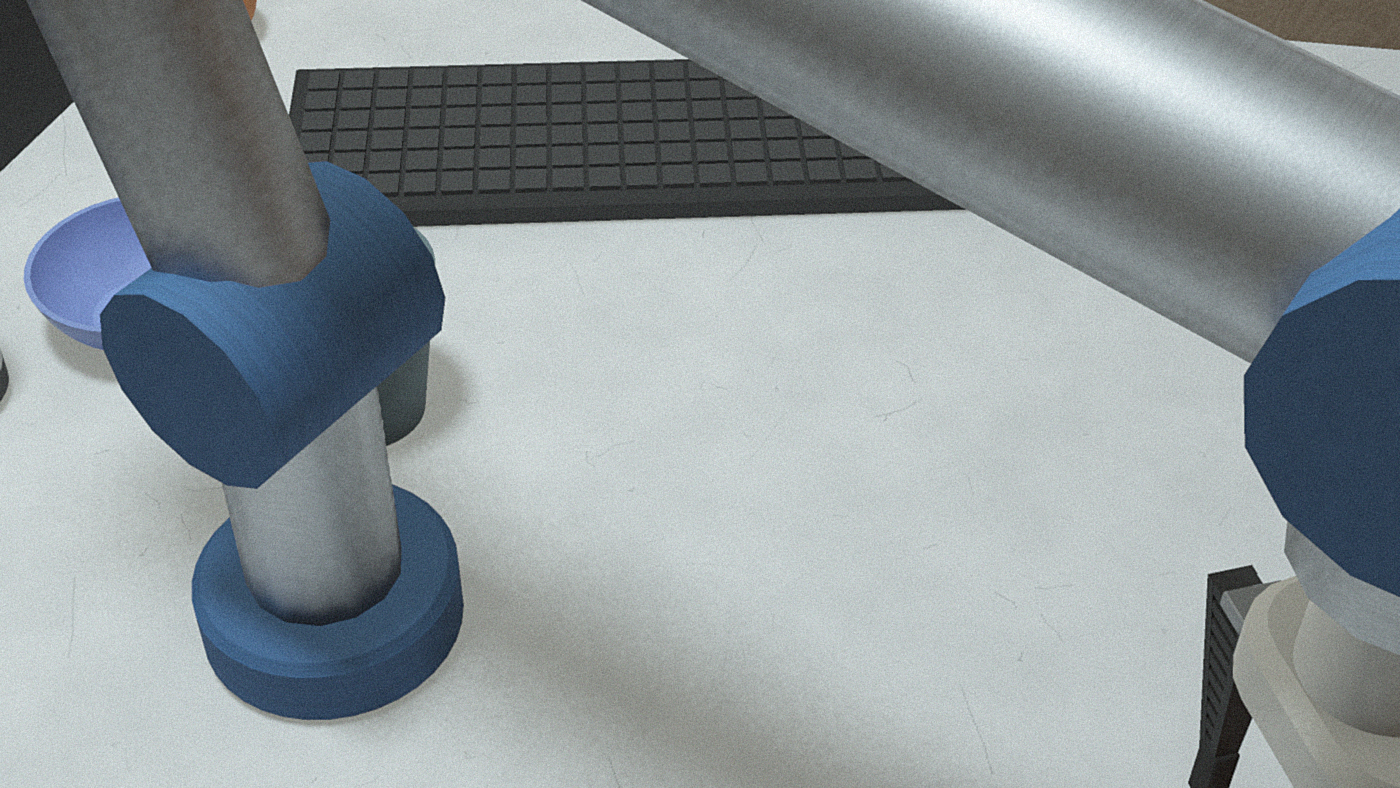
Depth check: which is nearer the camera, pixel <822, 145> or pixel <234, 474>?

Pixel <234, 474>

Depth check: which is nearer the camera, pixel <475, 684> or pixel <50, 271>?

Pixel <475, 684>

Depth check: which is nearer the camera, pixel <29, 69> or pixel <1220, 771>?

Pixel <1220, 771>

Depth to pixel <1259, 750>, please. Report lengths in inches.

28.7 in

